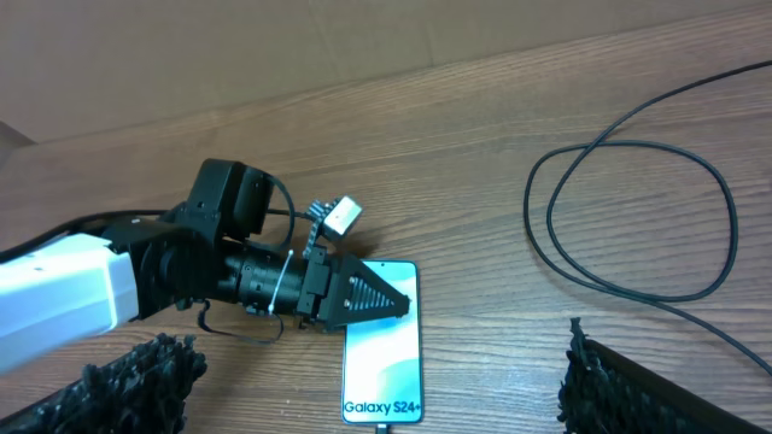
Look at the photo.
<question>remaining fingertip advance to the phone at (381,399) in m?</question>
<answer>approx. 0.196 m</answer>
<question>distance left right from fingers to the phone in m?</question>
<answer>left by 0.002 m</answer>
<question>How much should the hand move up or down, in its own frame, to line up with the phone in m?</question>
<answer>down by 0.246 m</answer>
